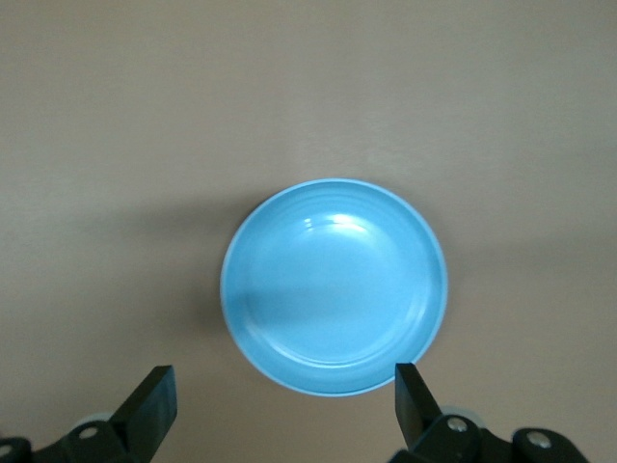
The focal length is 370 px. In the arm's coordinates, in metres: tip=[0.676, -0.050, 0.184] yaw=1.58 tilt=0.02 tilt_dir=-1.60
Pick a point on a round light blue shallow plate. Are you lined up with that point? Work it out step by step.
Round light blue shallow plate: at (335, 280)
Going straight down, the gripper lands at: (301, 275)
Offset right in the picture ≈ 0.031 m
Offset up in the picture ≈ -0.004 m
Picture right, in the arm's axes = (cos(yaw), sin(yaw)) = (cos(1.58), sin(1.58)) = (-0.009, 1.000)
Picture up, in the arm's axes = (-sin(yaw), cos(yaw)) = (-1.000, -0.009)
Move = offset right * picture right + offset up * picture up = 0.031 * (-0.009, 1.000) + (-0.004) * (-1.000, -0.009) = (0.004, 0.031) m
New position = tip + move = (0.676, -0.050) + (0.004, 0.031) = (0.680, -0.019) m
Length of the move = sqrt(0.004^2 + 0.031^2) = 0.031 m
Lined up (within 0.02 m)? 0.031 >= 0.02, so no
